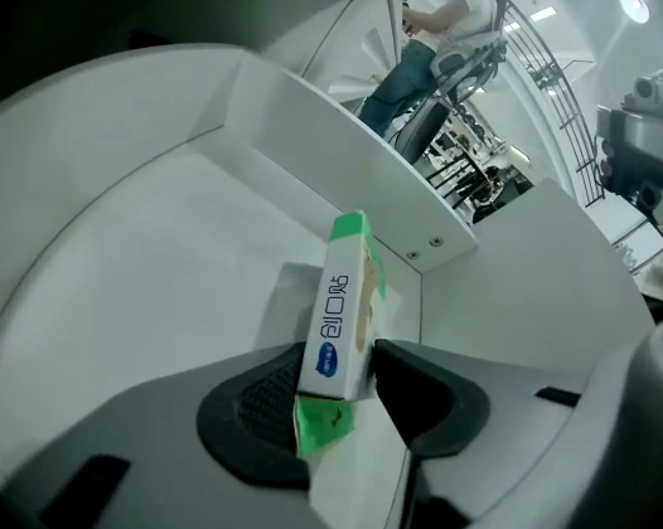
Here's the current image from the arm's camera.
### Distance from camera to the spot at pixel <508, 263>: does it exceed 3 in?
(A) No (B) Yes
B

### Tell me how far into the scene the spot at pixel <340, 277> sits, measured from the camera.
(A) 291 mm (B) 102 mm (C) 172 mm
B

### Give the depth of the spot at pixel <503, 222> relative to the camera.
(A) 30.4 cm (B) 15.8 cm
B

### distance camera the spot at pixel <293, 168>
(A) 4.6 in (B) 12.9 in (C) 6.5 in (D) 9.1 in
C

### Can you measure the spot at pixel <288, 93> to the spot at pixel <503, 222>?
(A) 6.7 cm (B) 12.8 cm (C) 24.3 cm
C

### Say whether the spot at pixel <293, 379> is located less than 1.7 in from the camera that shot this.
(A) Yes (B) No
B

